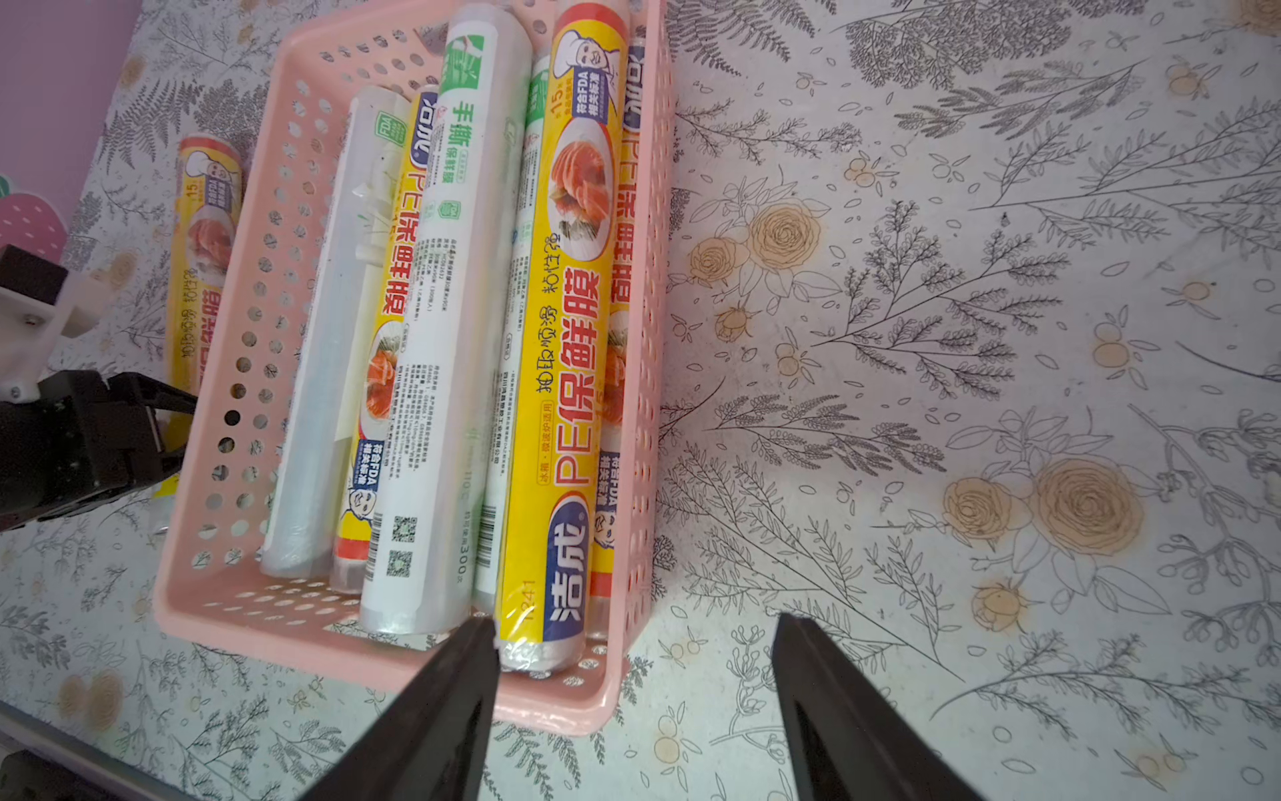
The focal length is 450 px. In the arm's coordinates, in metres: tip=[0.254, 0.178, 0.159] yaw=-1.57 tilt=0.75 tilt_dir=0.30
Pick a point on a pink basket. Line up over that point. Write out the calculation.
Pink basket: pixel (237, 610)
Where the gripper would land: (712, 573)
Error right in the image: about -0.240 m
Error up in the image: about -0.019 m
Image right, in the arm's axes = (cos(yaw), sin(yaw)) = (cos(-1.57), sin(-1.57)) = (0.001, -1.000)
Image up, in the arm's axes = (-sin(yaw), cos(yaw)) = (1.000, 0.001)
Move = error right * image right + error up * image up = -0.240 * (0.001, -1.000) + (-0.019) * (1.000, 0.001) = (-0.019, 0.240) m
Goal = tip + move = (0.254, 0.178) + (-0.019, 0.240) = (0.235, 0.418) m
Distance to move = sqrt((-0.019)^2 + 0.240^2) = 0.241 m
Lined up to begin with (within 0.02 m)? 0.241 >= 0.02, so no
